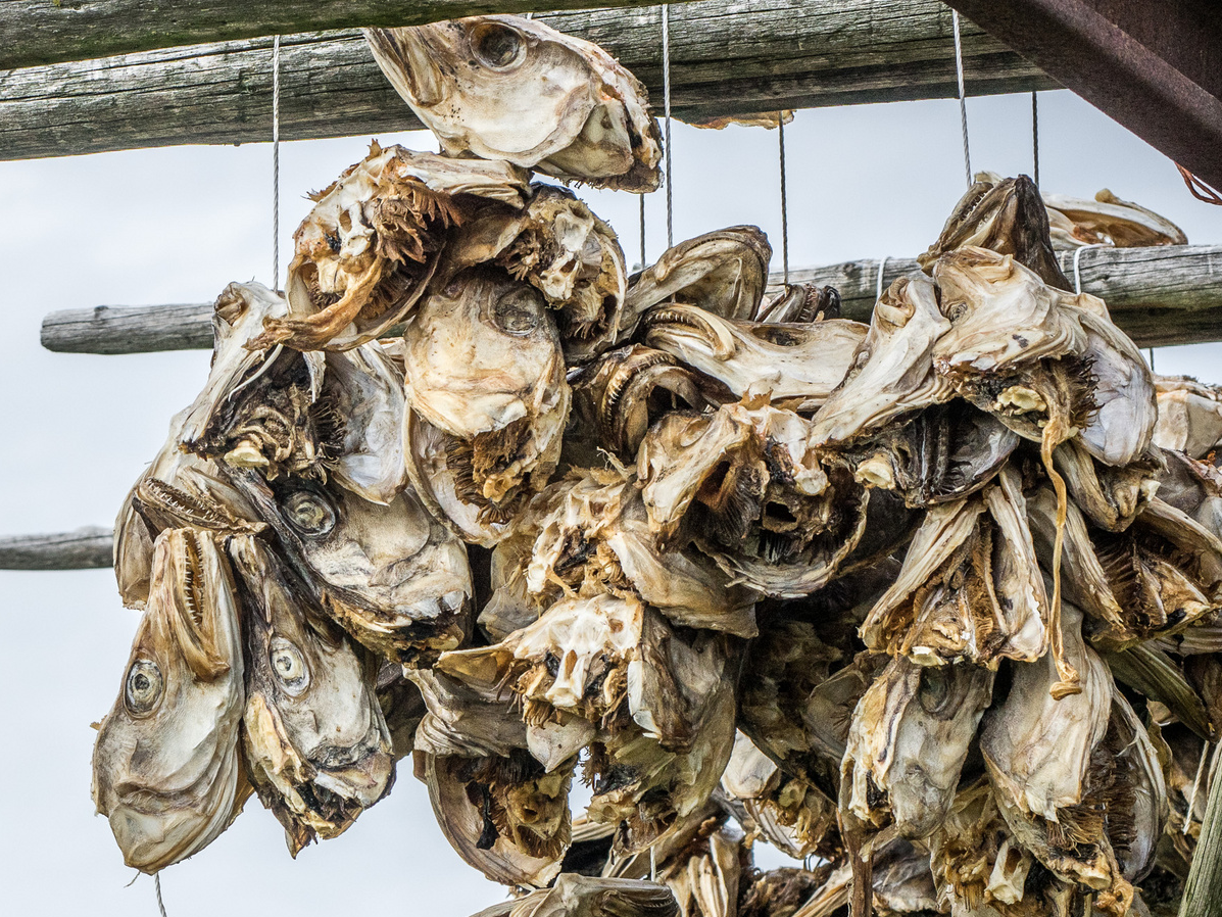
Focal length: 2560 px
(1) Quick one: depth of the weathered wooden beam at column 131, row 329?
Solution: 2.96 m.
